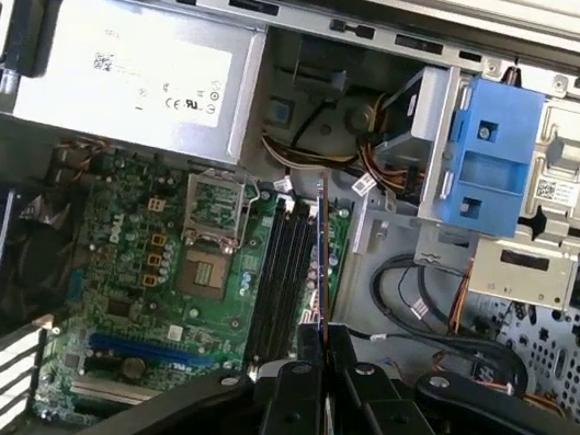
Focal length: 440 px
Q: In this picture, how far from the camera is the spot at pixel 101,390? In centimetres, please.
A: About 38.2 cm.
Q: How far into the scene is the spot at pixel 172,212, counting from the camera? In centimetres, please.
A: About 38.7 cm.
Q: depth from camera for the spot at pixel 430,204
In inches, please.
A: About 9.7 in.
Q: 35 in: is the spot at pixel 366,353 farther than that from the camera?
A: No.
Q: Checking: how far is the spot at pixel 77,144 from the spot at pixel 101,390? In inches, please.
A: About 8.5 in.
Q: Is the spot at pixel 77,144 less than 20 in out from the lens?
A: Yes.
